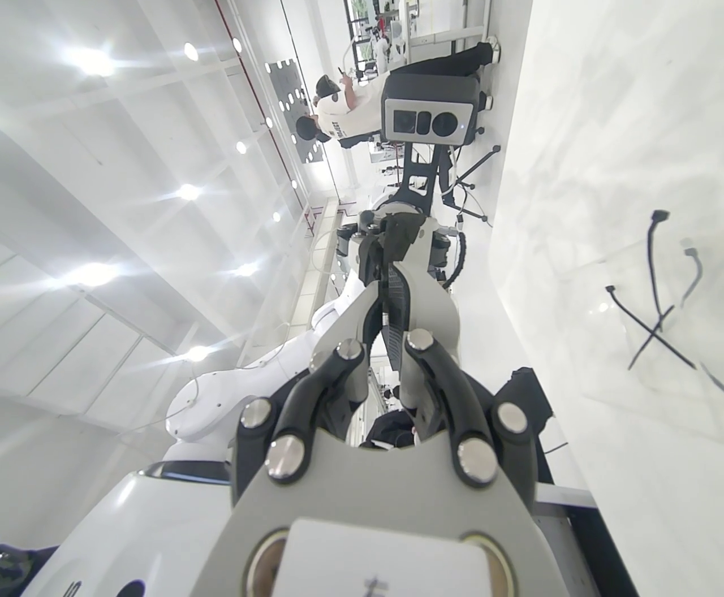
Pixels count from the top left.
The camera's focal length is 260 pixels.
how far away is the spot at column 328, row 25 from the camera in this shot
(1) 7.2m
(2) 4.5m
2
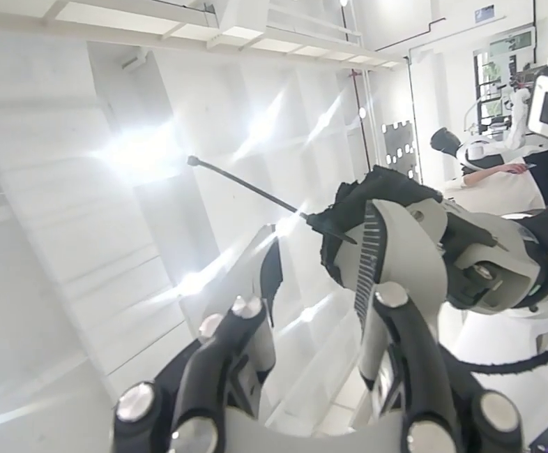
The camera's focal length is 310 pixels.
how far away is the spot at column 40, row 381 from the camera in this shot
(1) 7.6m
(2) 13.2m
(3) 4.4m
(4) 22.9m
3
